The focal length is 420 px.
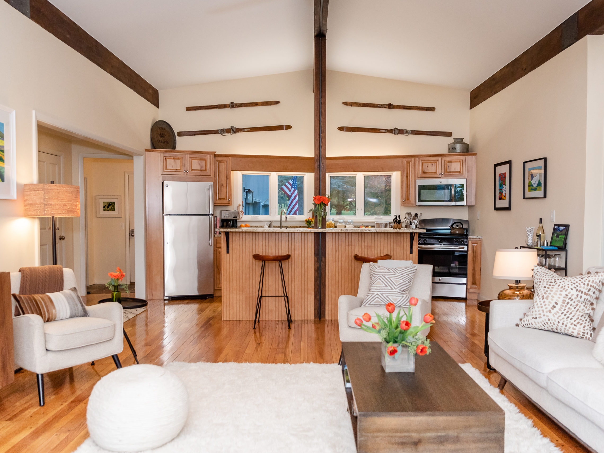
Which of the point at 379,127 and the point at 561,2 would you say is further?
the point at 379,127

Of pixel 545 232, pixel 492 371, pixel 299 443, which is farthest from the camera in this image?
pixel 545 232

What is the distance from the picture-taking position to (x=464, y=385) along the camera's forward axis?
1950 millimetres

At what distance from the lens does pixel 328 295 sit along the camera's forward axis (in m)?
4.86

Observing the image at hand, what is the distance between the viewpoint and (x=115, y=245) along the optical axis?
7.10 m

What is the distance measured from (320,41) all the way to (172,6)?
174cm

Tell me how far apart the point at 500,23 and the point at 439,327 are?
10.4 ft

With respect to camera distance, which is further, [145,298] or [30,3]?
[145,298]

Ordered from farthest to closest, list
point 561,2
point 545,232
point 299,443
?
point 545,232 → point 561,2 → point 299,443

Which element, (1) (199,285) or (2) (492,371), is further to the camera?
(1) (199,285)

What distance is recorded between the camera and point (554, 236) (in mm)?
4100

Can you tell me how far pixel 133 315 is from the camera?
196 inches

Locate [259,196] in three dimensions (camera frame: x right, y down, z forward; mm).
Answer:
(-699, -487, 6845)

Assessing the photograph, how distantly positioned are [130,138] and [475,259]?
16.6 feet

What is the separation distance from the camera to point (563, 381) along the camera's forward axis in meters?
2.04

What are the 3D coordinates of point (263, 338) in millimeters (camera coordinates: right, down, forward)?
(-368, 1079, 4000)

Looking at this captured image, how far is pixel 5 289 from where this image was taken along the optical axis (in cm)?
249

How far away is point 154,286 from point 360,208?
135 inches

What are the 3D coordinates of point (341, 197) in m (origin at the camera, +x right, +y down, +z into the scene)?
(0.64, -0.48, 6.90)

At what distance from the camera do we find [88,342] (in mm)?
2773

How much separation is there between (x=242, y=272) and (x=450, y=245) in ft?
10.2

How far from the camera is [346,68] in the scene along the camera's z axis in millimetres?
6569

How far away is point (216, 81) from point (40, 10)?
324 cm
